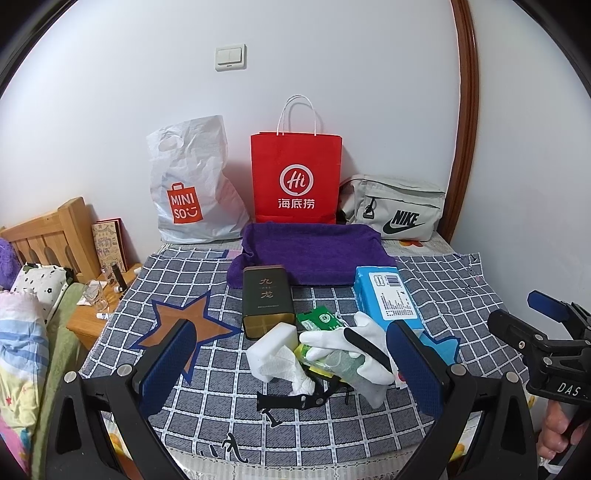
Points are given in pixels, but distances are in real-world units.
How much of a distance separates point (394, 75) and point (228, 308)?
0.797 metres

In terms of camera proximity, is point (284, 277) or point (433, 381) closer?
point (433, 381)

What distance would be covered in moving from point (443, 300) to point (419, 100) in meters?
0.626

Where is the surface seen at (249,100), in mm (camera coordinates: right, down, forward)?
(-122, -447, 530)

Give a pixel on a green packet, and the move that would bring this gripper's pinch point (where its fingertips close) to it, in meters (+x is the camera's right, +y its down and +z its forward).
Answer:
(320, 318), offset (0.042, 0.058, 0.201)

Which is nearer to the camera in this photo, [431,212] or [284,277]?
[284,277]

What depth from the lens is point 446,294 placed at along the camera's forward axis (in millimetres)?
432

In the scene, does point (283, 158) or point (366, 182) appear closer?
point (283, 158)

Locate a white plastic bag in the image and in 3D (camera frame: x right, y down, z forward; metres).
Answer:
(192, 185), at (-0.225, -0.162, 0.461)

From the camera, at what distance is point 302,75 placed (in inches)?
19.49

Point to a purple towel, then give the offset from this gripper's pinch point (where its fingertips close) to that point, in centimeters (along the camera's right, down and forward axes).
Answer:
[310,255], offset (4.5, -3.8, 42.1)

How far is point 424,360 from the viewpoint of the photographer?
0.229ft

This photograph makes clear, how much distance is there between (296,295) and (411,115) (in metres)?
0.671

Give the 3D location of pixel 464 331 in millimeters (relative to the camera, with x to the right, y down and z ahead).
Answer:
(351, 152, 346)

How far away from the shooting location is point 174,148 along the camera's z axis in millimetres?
411

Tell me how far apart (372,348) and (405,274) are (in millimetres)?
294

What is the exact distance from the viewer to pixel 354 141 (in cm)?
61.5

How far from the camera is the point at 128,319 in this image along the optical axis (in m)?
0.341

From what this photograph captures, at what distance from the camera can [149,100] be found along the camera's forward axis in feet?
1.573

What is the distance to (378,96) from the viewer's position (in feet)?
1.744

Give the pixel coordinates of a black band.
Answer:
(296, 401)

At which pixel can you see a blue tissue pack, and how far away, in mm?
(388,295), 362 mm

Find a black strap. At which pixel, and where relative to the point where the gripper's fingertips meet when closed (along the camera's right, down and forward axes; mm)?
[366, 347], offset (91, 77, 123)
